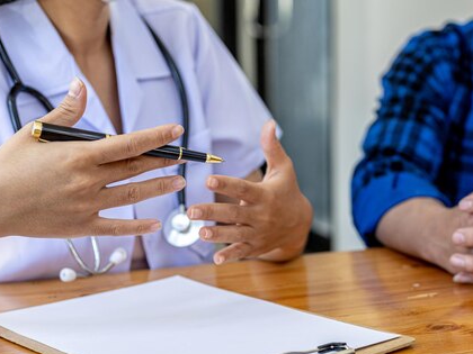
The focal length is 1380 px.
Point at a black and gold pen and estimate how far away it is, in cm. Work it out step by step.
Position in the image: (89, 136)
Edges: (33, 127), (222, 161)
Size in pixels = sqrt((222 - 33)**2 + (161 - 127)**2) = 192 px
True size ~ 15.4 cm
Distance from the camera = focal length * true size / size in pixels = 1380 * 15.4 / 192 = 110.7 cm
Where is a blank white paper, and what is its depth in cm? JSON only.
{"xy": [179, 334], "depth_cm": 112.5}
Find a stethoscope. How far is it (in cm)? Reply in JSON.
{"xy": [175, 219], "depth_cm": 144.5}
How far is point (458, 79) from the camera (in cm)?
172.1
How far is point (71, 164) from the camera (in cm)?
108.8
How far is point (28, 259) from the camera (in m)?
1.38
